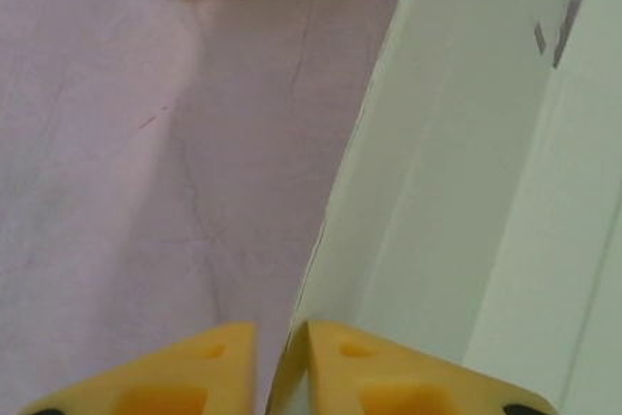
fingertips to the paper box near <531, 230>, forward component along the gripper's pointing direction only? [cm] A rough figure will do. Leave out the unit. 10
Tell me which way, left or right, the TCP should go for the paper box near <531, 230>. right
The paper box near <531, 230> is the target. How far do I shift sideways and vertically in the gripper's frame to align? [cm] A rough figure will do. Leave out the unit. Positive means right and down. [9, 5]
